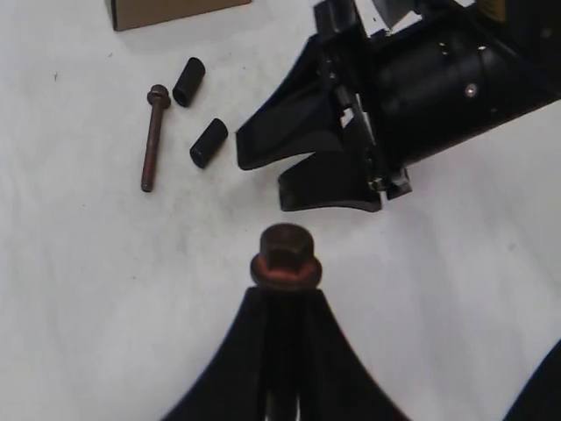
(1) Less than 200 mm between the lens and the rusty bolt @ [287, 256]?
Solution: yep
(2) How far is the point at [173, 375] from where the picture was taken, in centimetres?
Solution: 25.8 cm
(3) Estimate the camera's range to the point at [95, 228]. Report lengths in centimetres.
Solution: 28.4 cm
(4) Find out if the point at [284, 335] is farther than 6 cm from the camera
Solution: yep
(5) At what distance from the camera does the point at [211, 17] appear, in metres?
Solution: 0.386 m
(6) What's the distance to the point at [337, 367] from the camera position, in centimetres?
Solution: 8.4 cm
